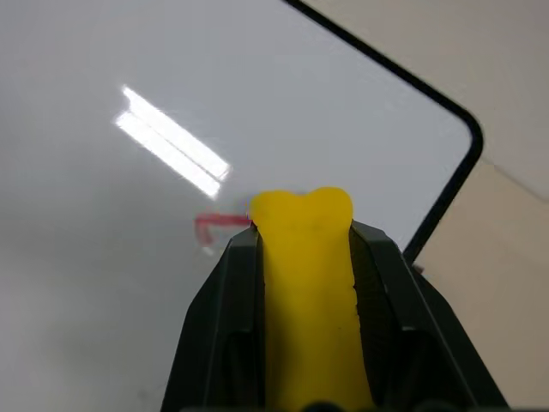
The distance from the camera to the spot at 301,216 comes out to 9.8 cm.
The picture puts the spot at 389,272 at a depth of 7.1 cm.
Seen from the camera, the spot at 380,72 lies at a depth of 13.3 cm.
